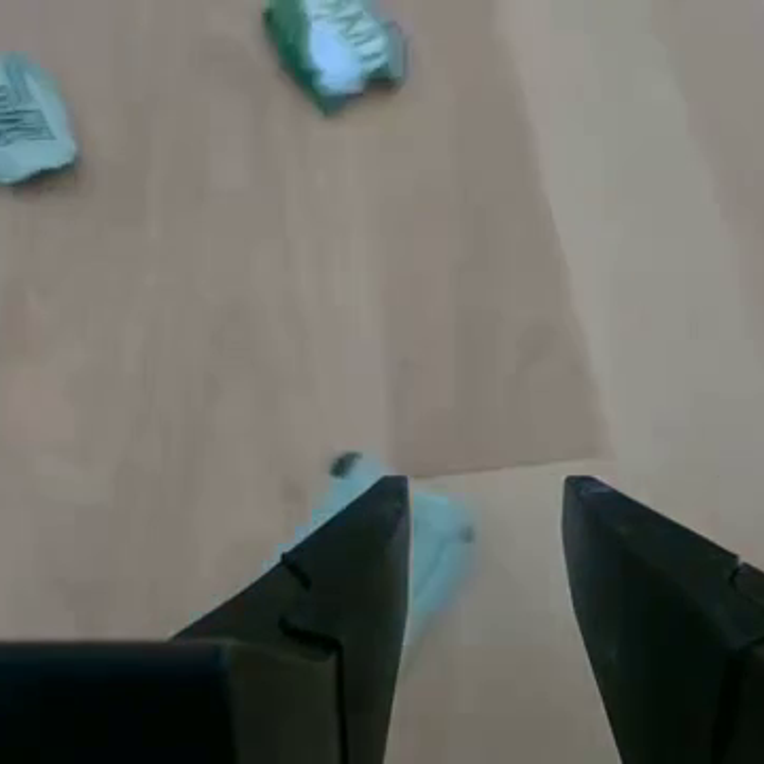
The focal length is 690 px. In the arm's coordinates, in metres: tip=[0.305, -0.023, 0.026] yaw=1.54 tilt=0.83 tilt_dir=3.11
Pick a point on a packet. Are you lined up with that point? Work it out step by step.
Packet: pixel (431, 527)
Where the gripper would land if lowered vertically: (469, 551)
Offset right in the picture ≈ -0.007 m
Offset up in the picture ≈ 0.005 m
Picture right, in the arm's axes = (cos(yaw), sin(yaw)) = (cos(1.54), sin(1.54)) = (0.031, 1.000)
Picture up, in the arm's axes = (-sin(yaw), cos(yaw)) = (-1.000, 0.031)
Move = offset right × picture right + offset up × picture up = -0.007 × (0.031, 1.000) + 0.005 × (-1.000, 0.031) = (-0.005, -0.007) m
Target = tip + move = (0.305, -0.023) + (-0.005, -0.007) = (0.300, -0.030) m
Length of the move = √((-0.005)² + (-0.007)²) = 0.009 m
Lined up (within 0.02 m)? 0.009 < 0.02, so yes
